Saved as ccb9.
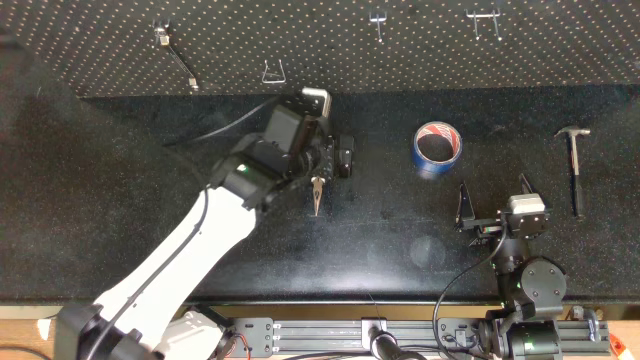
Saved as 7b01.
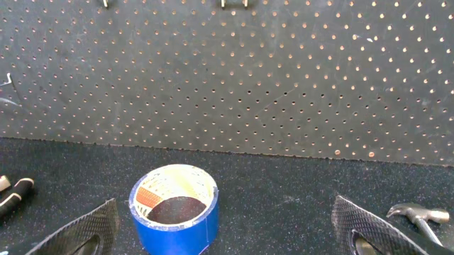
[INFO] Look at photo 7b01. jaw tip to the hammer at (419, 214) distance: 286mm
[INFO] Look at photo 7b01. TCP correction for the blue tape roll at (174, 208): Left: 66mm and down: 146mm
